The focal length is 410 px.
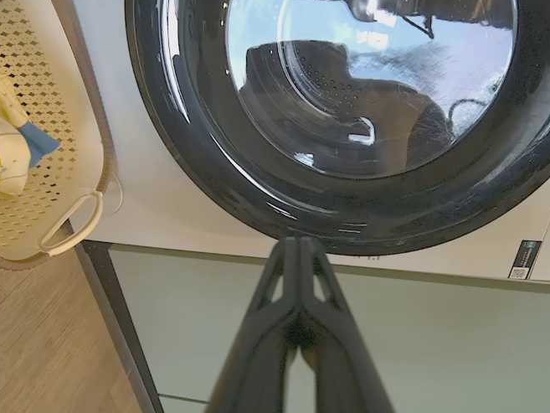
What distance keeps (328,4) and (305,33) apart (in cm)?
3.9

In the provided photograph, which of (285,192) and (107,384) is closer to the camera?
(285,192)

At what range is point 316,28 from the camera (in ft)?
1.42

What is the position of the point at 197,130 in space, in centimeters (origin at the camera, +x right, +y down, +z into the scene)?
(-8.8, -8.8, 47.7)

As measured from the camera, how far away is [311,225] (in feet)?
1.67

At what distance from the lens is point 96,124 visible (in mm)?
538

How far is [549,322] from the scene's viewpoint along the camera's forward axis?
1.771ft

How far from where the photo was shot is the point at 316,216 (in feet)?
1.66

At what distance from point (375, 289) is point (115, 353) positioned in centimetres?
59.1

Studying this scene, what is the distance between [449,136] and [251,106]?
0.754 feet

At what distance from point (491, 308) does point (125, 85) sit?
22.32 inches

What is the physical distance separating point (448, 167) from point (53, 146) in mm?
448

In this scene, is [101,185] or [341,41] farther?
[101,185]

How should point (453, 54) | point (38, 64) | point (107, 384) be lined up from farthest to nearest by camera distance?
point (107, 384) > point (38, 64) > point (453, 54)

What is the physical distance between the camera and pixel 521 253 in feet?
1.62

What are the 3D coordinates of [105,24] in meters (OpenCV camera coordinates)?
(-0.196, -0.211, 0.474)

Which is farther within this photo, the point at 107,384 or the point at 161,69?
the point at 107,384

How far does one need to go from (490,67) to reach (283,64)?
0.22 meters

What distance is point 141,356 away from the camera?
0.84 meters

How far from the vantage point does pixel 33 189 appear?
20.86 inches

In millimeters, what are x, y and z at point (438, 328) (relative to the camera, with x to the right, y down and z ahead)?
(242, 182, 598)

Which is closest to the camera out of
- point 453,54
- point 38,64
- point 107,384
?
point 453,54

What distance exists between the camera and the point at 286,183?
19.65 inches
